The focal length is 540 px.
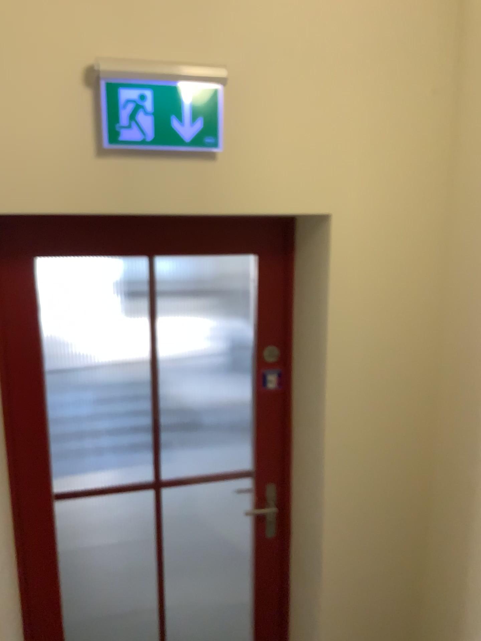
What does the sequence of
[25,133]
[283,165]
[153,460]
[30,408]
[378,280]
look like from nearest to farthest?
[25,133], [283,165], [378,280], [30,408], [153,460]

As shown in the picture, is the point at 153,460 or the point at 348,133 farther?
the point at 153,460

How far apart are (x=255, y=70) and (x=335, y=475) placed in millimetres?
1280

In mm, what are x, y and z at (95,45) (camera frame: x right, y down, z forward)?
(-375, -702, 1395)

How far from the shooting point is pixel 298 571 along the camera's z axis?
2096 mm

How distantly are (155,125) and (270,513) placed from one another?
1501 millimetres

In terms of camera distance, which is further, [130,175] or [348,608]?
[348,608]

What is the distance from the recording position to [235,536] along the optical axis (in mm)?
3592

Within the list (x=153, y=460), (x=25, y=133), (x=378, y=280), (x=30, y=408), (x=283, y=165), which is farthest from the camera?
(x=153, y=460)

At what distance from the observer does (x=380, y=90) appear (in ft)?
5.26

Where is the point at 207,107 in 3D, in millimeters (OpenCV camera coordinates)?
(-89, -562, 1448)

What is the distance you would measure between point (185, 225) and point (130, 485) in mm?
1008

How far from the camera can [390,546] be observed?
6.31 feet

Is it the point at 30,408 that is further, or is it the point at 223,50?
the point at 30,408

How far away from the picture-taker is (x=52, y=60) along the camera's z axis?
4.53 ft

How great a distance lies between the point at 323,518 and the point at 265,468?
0.34m

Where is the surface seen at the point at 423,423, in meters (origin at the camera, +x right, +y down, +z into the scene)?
(0.62, 0.36, 1.86)

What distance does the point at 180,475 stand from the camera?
219 cm

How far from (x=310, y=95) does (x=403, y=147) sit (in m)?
0.33

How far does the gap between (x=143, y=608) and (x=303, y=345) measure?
6.42ft

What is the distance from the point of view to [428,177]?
169cm

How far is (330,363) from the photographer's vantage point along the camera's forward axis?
1.73 m

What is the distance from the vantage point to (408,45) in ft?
5.24
